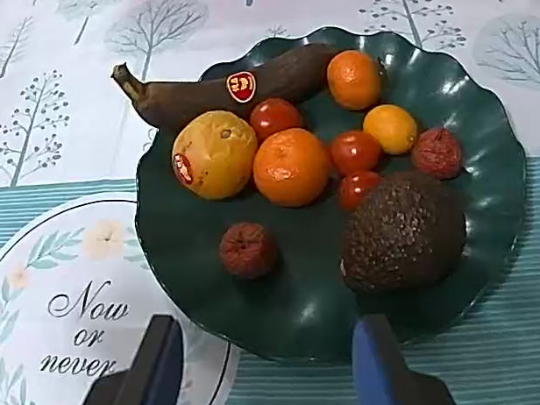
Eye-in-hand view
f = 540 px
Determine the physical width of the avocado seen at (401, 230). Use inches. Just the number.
2.5
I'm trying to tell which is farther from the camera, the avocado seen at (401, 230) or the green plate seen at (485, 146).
green plate
